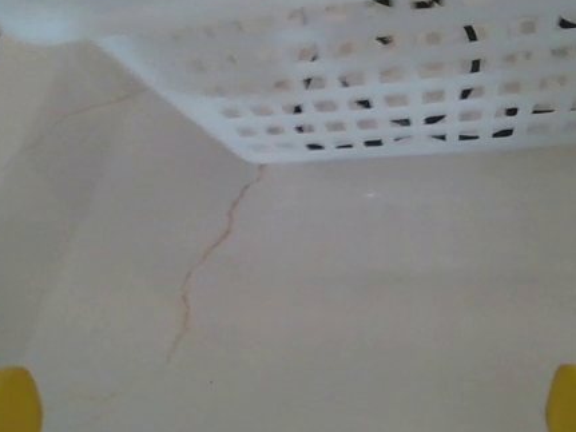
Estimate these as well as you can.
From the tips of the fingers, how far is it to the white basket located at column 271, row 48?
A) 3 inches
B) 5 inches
A
